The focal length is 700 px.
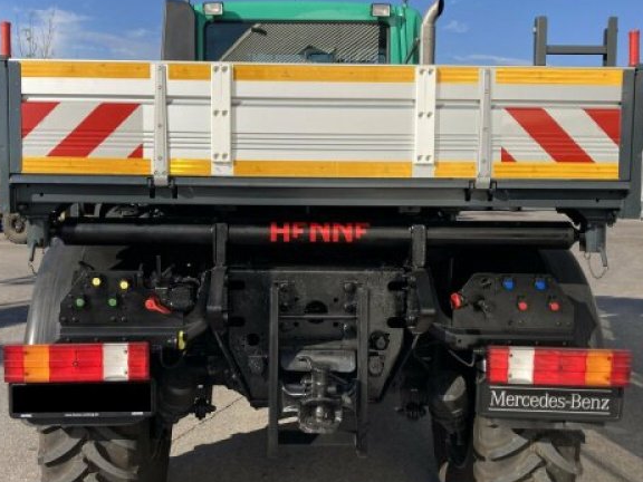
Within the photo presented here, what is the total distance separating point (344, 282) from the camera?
319 centimetres

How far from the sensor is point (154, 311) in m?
3.06

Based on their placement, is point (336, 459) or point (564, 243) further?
point (336, 459)

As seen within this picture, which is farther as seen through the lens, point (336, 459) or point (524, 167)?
point (336, 459)

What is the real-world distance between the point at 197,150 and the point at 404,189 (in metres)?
0.89

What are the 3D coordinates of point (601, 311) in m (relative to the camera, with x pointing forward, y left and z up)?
(9.72, -3.82, -0.97)

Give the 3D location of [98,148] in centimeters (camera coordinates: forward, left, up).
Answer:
(286, 92, 38)

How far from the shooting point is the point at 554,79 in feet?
9.62

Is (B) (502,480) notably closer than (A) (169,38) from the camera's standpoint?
Yes

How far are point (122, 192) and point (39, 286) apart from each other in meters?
0.70

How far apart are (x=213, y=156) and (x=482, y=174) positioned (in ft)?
3.68

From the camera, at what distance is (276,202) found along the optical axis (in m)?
2.96

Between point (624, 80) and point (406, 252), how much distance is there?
1.16m

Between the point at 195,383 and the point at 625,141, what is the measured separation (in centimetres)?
222

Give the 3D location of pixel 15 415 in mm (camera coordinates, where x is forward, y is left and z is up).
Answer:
(2929, 1309, -746)

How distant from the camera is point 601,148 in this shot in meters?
2.97

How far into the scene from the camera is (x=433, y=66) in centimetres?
290

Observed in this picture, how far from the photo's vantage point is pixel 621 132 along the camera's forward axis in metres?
2.97

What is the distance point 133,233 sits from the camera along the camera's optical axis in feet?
10.0

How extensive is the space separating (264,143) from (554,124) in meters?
1.21

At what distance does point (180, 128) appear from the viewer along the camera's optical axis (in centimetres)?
288
